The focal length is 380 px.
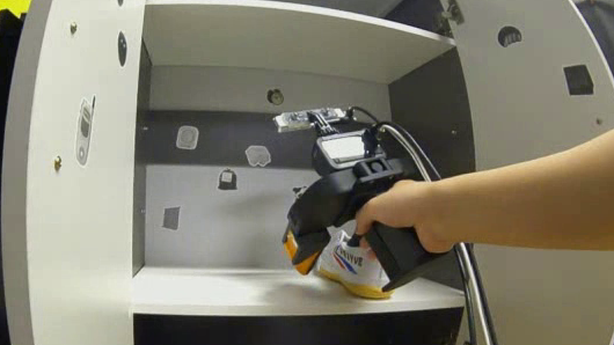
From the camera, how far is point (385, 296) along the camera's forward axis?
0.44 m

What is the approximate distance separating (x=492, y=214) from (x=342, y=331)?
1.748 feet

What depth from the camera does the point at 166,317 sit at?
567 mm

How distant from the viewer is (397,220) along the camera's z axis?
1.048ft

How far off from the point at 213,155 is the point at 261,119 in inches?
4.73

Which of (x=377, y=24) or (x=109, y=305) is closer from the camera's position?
(x=109, y=305)

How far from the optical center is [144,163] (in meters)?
0.58

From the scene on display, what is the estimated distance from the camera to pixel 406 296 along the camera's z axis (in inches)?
18.37

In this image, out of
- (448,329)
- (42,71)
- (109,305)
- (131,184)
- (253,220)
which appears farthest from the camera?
(253,220)

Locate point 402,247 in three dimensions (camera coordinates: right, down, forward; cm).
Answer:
(8.7, 6.9, 31.6)

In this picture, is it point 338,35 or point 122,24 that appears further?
point 338,35

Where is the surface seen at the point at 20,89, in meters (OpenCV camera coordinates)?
(-0.121, -0.050, 0.126)

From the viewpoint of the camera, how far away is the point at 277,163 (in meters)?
0.69

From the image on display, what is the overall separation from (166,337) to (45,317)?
513 mm

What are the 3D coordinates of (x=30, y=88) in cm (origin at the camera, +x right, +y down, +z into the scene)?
(-11.6, -5.0, 12.9)

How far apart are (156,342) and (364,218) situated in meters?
0.48

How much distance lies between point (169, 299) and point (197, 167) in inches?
12.86

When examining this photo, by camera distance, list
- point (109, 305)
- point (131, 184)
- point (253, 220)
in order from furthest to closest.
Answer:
point (253, 220) > point (131, 184) > point (109, 305)

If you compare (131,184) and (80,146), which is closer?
(80,146)

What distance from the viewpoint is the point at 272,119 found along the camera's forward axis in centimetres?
70.1

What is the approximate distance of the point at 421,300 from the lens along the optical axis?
44.8 centimetres

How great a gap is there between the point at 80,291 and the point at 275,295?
0.937 ft

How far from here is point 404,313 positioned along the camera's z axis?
62.3 centimetres
